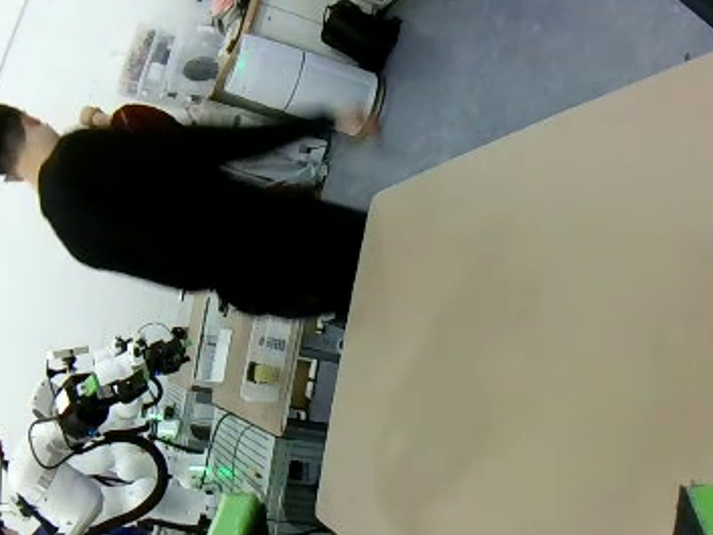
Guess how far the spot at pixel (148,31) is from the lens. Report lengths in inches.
The camera is 205.8 inches from the spot at pixel (148,31).

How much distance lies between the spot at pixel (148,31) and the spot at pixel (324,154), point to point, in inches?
roughly 68.1 inches

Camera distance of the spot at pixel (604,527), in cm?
Roughly 59.1 centimeters from the viewpoint.

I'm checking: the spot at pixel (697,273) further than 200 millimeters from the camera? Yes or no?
yes

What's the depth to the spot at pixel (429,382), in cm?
Maybe 96.4 centimeters.

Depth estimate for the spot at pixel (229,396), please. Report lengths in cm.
233.7 centimeters or so.

